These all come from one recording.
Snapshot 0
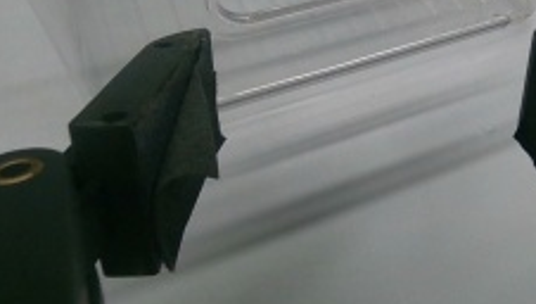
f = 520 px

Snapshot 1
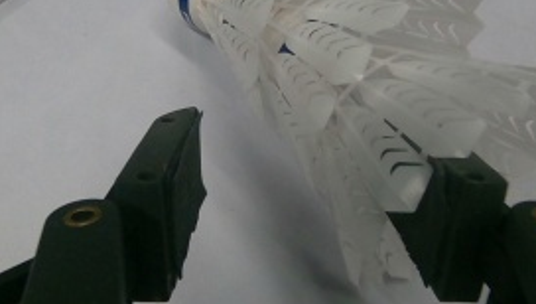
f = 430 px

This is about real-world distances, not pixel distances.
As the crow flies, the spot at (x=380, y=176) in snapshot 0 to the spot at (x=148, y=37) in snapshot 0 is 7.5 cm.
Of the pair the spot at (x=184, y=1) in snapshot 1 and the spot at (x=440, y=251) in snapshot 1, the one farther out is the spot at (x=184, y=1) in snapshot 1.
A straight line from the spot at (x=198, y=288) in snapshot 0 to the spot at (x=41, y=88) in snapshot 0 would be 7.6 cm long.
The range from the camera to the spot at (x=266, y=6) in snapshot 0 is 17.5 cm.
